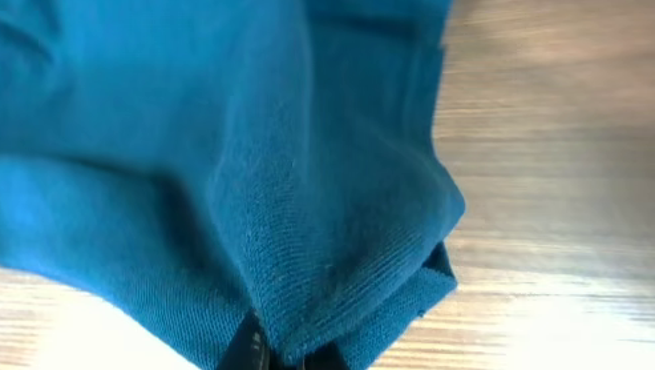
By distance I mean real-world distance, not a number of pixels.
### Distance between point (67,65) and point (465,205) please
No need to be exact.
approximately 38 centimetres

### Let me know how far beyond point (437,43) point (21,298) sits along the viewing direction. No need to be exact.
approximately 10 centimetres

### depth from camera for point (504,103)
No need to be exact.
approximately 34 centimetres

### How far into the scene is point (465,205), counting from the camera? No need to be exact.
approximately 36 centimetres

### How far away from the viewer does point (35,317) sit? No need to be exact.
approximately 44 centimetres

